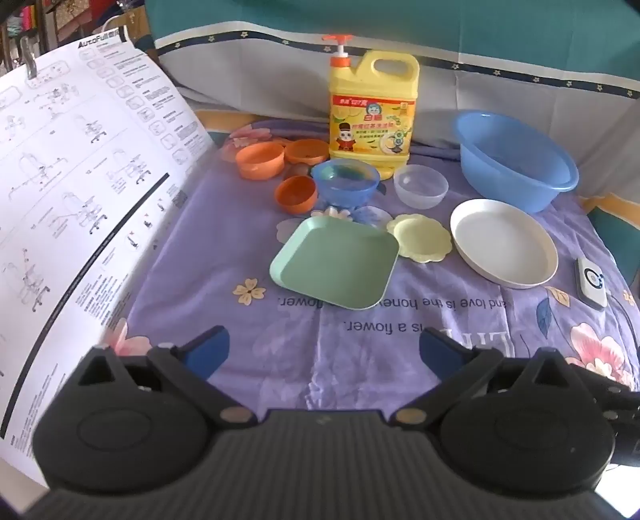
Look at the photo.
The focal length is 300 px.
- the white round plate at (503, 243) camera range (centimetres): 40.8
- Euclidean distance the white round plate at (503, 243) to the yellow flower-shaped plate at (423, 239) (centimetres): 14.0
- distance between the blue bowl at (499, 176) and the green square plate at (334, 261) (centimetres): 30.8
